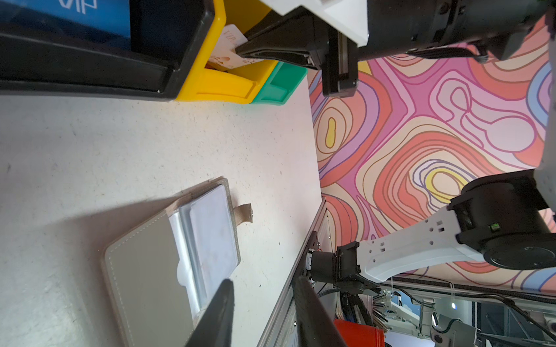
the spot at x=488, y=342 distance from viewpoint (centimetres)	71.1
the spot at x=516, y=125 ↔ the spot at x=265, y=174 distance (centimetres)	65.8
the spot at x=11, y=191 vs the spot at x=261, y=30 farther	spot at x=261, y=30
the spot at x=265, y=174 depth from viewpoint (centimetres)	36.7
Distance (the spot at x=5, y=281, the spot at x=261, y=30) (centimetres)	21.0
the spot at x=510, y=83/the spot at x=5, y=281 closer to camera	spot at x=5, y=281
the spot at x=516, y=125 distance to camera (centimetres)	58.1
